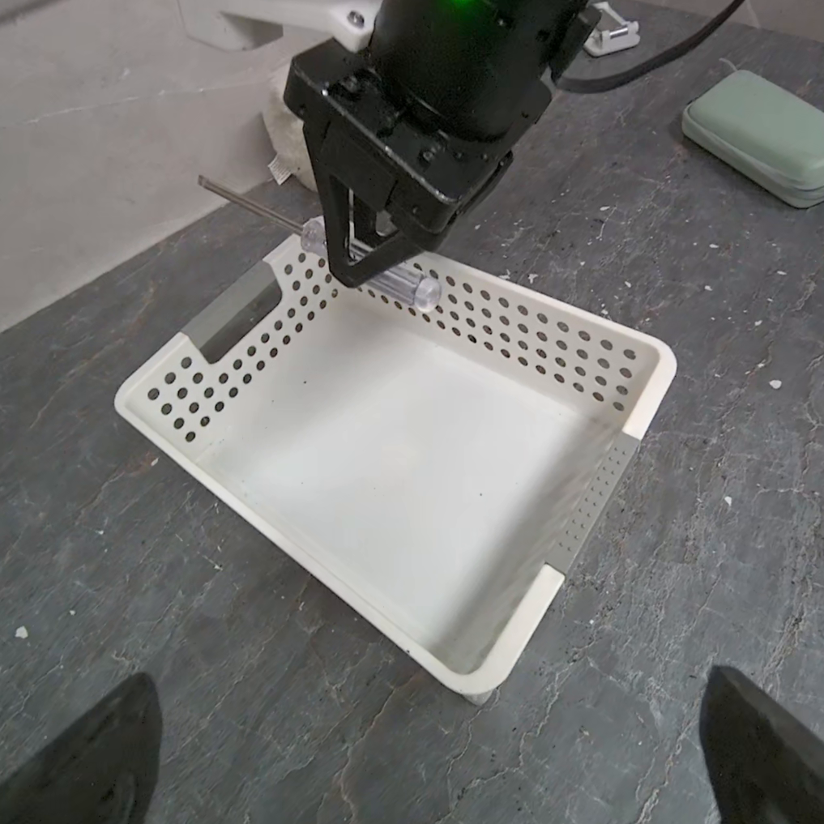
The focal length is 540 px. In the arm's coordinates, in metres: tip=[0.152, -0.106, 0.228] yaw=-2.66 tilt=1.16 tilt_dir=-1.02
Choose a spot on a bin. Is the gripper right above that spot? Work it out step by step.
Bin: at (661, 352)
Going straight down, the gripper lands at: (503, 818)
Offset right in the image ≈ 0.113 m
Offset up in the image ≈ 0.198 m
Image right, in the arm's axes = (cos(yaw), sin(yaw)) = (cos(-2.66), sin(-2.66)) = (-0.886, -0.463)
Image up, in the arm's axes = (-sin(yaw), cos(yaw)) = (0.463, -0.886)
Move = offset right × image right + offset up × image up = 0.113 × (-0.886, -0.463) + 0.198 × (0.463, -0.886) = (-0.008, -0.228) m
Goal = tip + move = (0.152, -0.106) + (-0.008, -0.228) = (0.144, -0.334) m
Length of the move = √((-0.008)² + (-0.228)²) = 0.228 m
Lined up (within 0.02 m)? 0.228 ≥ 0.02, so no
